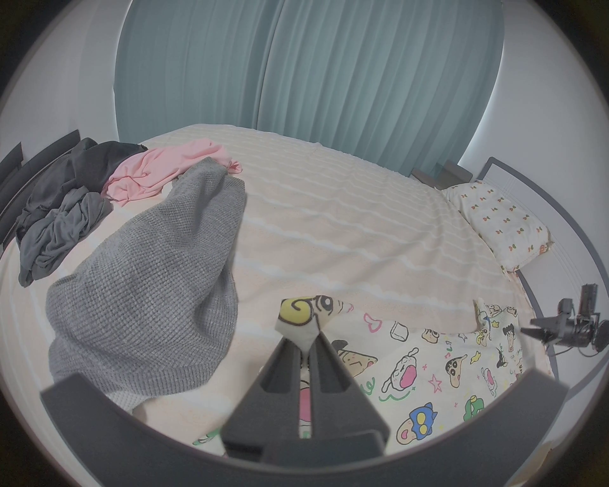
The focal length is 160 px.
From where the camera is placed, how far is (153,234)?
11.0 centimetres

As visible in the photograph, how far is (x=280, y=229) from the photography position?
0.26 m

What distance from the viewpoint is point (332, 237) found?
273 mm

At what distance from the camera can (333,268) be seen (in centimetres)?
22.3

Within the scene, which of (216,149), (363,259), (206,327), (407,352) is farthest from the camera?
(216,149)

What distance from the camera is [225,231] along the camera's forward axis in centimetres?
19.7

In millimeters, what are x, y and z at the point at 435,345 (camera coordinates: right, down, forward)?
(159, 124, 144)

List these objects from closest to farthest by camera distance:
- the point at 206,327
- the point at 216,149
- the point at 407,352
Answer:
the point at 206,327 < the point at 407,352 < the point at 216,149

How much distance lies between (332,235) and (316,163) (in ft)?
1.28

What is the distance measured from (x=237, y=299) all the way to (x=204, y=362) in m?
0.07

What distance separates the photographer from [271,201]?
12.26 inches

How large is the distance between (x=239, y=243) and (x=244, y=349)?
0.452ft

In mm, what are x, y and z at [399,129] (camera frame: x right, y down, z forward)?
(709, -844, 956)

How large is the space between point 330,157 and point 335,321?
2.345ft

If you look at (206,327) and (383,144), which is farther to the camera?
(383,144)

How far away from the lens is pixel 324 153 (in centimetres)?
71.6

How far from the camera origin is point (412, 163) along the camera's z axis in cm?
115.9

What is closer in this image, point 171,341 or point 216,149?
point 171,341

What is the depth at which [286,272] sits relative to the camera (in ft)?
0.66

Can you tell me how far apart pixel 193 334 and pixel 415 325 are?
24.4cm

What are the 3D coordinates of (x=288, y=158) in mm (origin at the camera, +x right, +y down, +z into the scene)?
(-52, -294, 532)

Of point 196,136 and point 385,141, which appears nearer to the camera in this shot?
point 196,136

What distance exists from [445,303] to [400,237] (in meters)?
0.16
